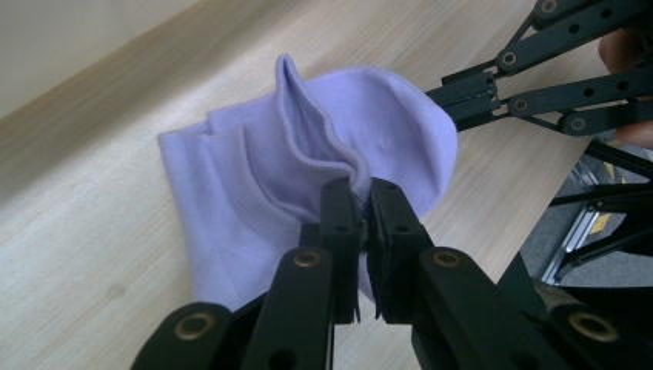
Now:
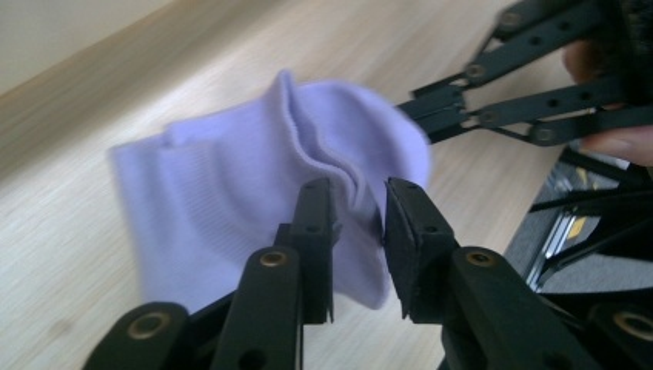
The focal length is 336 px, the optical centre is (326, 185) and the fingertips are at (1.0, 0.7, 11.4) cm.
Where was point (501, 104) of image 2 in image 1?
[534, 92]
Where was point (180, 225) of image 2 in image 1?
[220, 204]
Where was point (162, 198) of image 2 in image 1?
[204, 179]
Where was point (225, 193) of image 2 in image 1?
[261, 175]
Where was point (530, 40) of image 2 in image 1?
[568, 28]
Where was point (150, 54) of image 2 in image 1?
[192, 44]
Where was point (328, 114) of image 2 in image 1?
[360, 99]
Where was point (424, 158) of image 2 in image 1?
[452, 144]
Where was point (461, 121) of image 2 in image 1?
[493, 108]
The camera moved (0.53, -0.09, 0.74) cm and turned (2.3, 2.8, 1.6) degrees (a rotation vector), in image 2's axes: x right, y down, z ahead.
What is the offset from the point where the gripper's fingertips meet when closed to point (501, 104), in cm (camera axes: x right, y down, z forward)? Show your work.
Same point in image 1: (534, 92)
Lens distortion: small
Corrected for the turn = (534, 92) rotated by (-2.3, -2.8, -1.6) degrees = (508, 103)
Disparity in x = 508 − 501 = 7 px, too small to triangulate
Depth by eye ≈ 13.5 cm
Right of the camera = (x − centre x) × depth ÷ focal length = (501 − 326) × 13.5 ÷ 336 = 7.0 cm
Down from the camera = (y − centre y) × depth ÷ focal length = (104 − 185) × 13.5 ÷ 336 = -3.3 cm
From the fingertips = (right, down, depth) − fingertips = (7.0, -3.3, 13.5) − (1.0, 0.7, 11.4) = (6.0, -4.0, 2.1) cm
Between the fingers? no
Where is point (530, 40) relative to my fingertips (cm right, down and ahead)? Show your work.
Same point in image 1: (568, 28)
Lens distortion: small
Corrected for the turn = (568, 28) rotated by (-2.3, -2.8, -1.6) degrees = (536, 43)
Disparity in x = 536 − 530 = 6 px, too small to triangulate
Depth by eye ≈ 13.1 cm
Right of the camera ≈ 8.1 cm
Down from the camera ≈ -5.7 cm
From the fingertips = (right, down, depth) − fingertips = (8.1, -5.7, 13.1) − (1.0, 0.7, 11.4) = (7.1, -6.4, 1.7) cm
Between the fingers? no
